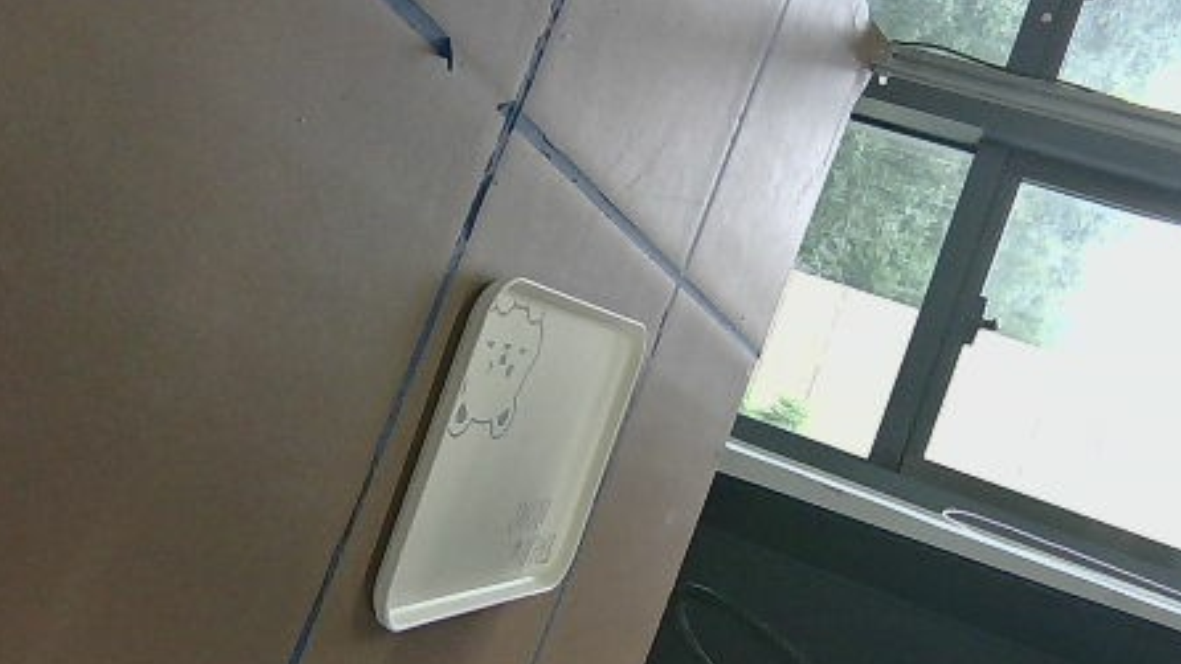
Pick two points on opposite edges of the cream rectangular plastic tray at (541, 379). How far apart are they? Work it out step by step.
Real size ≈ 22.3 cm
Edge pixels: (459, 613), (569, 298)
Size in the image = √((569 - 459)² + (613 - 298)²) = 334 px
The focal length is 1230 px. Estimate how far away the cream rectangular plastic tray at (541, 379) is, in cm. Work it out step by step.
Depth = focal length · real size / size in the image = 1230 · 22.3 / 334 = 82.1 cm
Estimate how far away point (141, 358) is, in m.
0.47
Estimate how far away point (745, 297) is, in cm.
129.4
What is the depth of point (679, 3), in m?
0.85
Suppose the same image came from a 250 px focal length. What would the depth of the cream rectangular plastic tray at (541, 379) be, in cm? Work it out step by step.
Depth = focal length · real size / size in the image = 250 · 22.3 / 334 = 16.7 cm
